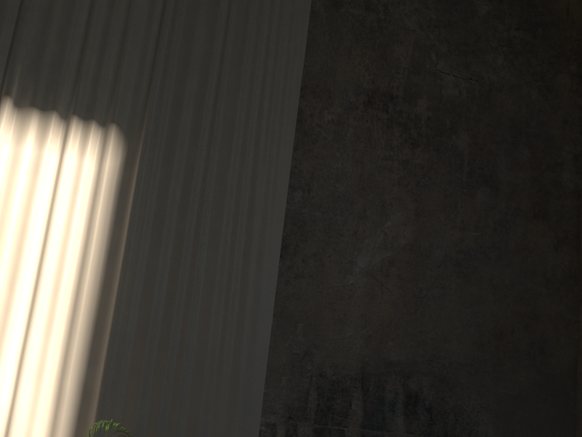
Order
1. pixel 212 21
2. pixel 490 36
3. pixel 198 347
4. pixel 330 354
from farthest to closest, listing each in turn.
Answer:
1. pixel 490 36
2. pixel 212 21
3. pixel 330 354
4. pixel 198 347

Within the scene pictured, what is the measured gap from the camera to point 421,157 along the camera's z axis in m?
8.32

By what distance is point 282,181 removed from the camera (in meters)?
7.61

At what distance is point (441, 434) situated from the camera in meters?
7.36

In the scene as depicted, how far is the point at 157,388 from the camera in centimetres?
659

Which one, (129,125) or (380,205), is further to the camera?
(380,205)

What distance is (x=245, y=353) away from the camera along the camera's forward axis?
6899 mm

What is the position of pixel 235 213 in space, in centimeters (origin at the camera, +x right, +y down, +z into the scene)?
(-60, -4, 734)

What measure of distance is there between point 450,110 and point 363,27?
150 cm

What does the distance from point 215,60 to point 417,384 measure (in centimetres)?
430

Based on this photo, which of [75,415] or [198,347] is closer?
[75,415]

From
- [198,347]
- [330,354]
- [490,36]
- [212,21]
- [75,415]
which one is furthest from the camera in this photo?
[490,36]

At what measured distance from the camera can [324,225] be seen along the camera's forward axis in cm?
774

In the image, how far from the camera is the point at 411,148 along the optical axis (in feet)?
27.3

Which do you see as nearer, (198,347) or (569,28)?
(198,347)

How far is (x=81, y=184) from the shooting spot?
7013 millimetres

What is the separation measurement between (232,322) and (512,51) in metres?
5.32

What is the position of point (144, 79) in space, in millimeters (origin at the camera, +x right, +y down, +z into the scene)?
(-1568, -1474, 7543)

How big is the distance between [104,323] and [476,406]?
14.0 ft

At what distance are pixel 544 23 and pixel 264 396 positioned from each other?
638cm

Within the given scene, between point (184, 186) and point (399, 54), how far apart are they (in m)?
3.31

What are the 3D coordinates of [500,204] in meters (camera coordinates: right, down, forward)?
(2.64, -0.17, 8.42)

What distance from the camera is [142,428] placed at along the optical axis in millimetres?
6471
